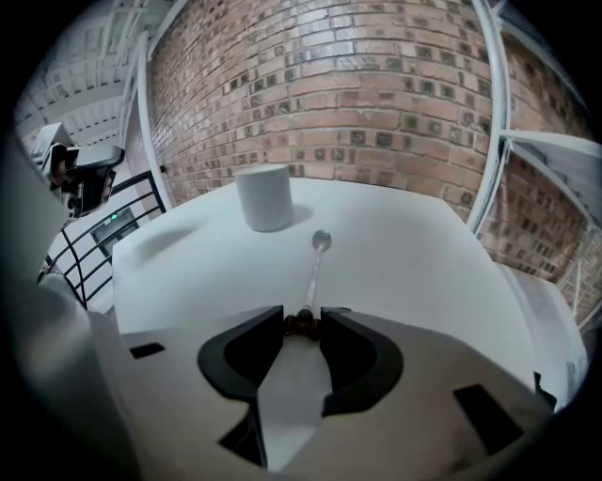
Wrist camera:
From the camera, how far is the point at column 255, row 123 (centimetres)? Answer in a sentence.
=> From the lens, the point at column 255, row 123 is about 48.7 centimetres away.
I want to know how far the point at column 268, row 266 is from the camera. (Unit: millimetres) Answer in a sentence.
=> Relative to the camera, the point at column 268, row 266 sits at a depth of 171 millimetres.
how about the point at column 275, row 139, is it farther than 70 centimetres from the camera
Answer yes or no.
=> No
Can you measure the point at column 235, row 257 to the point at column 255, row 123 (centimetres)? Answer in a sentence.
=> The estimated distance from the point at column 255, row 123 to the point at column 235, row 257 is 59.9 centimetres.
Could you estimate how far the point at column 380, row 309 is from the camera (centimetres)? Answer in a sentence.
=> The range from the camera to the point at column 380, row 309 is 11.7 centimetres.
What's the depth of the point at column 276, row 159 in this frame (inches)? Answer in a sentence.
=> The point at column 276, row 159 is at a depth of 21.4 inches.
